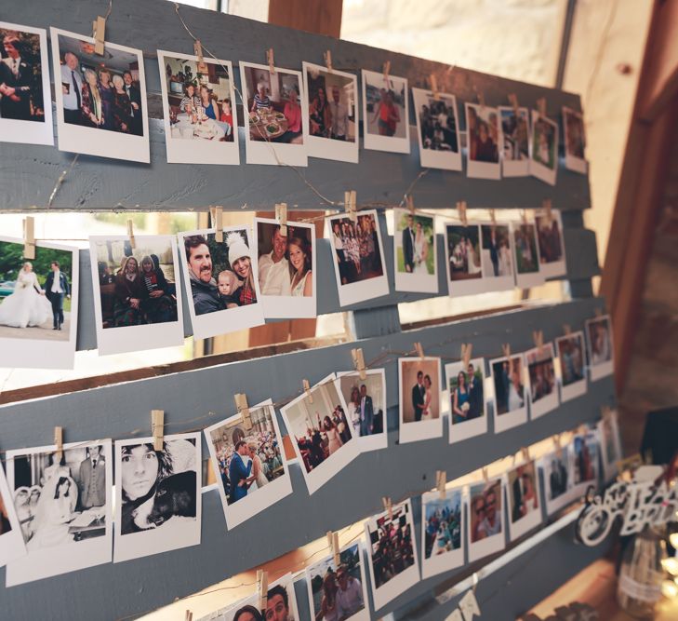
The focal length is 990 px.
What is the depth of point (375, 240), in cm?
101.4
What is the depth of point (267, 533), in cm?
93.1
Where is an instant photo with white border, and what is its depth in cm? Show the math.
Pixel: (69, 549)
Endpoints: (50, 575), (87, 443)
Span in pixels = √((87 - 50)² + (575 - 443)²) = 137 px
Real span ≈ 11.1 cm
Depth = focal length × real span / span in pixels = 990 × 11.1 / 137 = 80.2 cm
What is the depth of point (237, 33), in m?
0.896
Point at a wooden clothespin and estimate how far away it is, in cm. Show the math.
Pixel: (29, 237)
Endpoints: (29, 216), (29, 258)
Span in pixels = 258 - 216 = 42 px
Real span ≈ 3.2 cm
Depth = focal length × real span / span in pixels = 990 × 3.2 / 42 = 75.4 cm
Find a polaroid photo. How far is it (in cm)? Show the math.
Pixel: (60, 508)
Endpoints: (49, 575), (72, 443)
Span in pixels = √((72 - 49)² + (575 - 443)²) = 134 px
Real span ≈ 10.8 cm
Depth = focal length × real span / span in pixels = 990 × 10.8 / 134 = 79.8 cm
